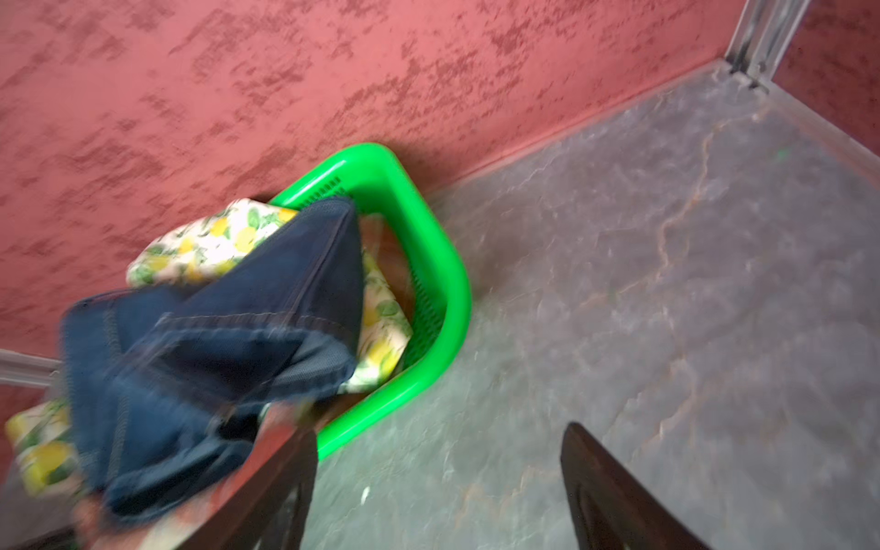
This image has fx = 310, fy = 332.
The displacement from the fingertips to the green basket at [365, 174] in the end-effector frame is 7 centimeters to the left, 2 centimeters up and 29 centimeters forward.
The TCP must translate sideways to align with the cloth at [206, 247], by 25 centimeters to the left.
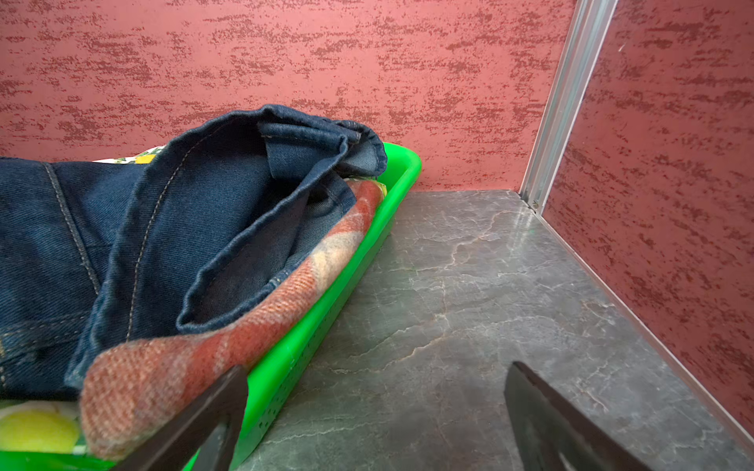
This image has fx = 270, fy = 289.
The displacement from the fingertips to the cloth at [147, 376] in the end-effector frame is 8 centimeters to the left, 0 centimeters up and 0 centimeters forward.
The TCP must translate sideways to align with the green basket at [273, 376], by 4 centimeters to the left.
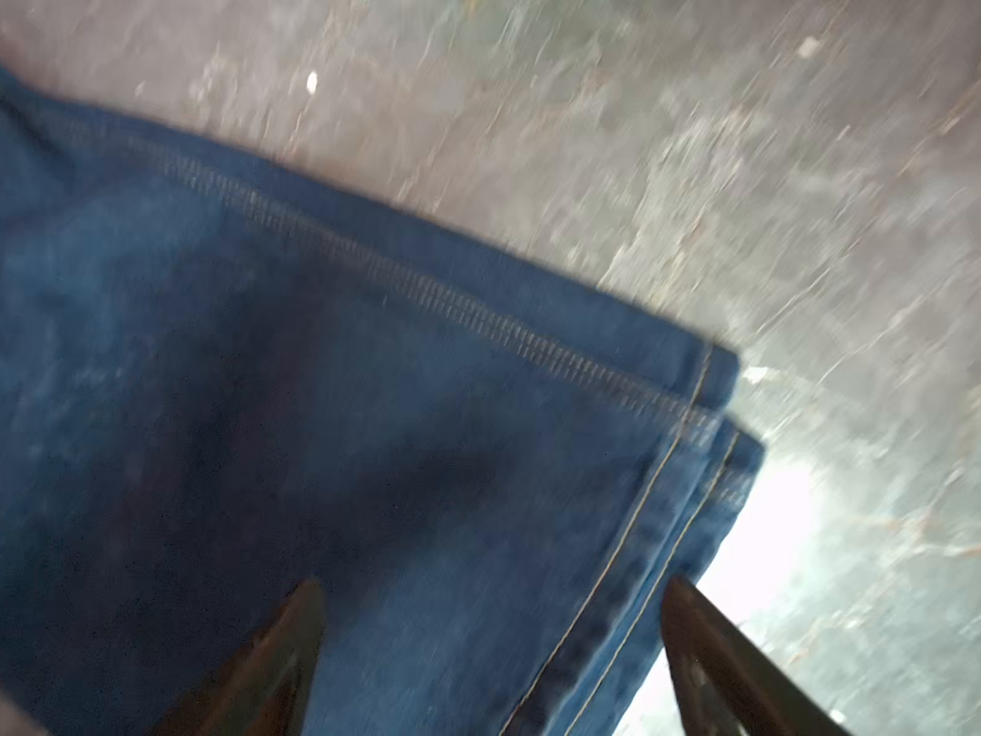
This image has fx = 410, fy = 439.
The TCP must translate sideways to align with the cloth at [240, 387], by 11 centimeters to the left.
